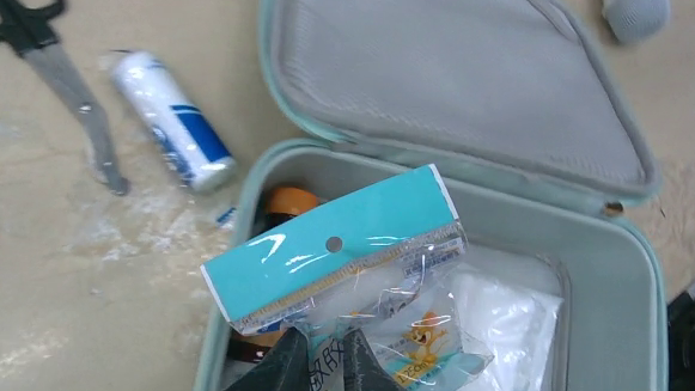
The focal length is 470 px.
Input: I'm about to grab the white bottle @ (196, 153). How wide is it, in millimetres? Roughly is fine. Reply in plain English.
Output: About 27 mm, judging by the image.
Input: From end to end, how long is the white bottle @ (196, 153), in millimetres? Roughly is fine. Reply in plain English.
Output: Maybe 88 mm.
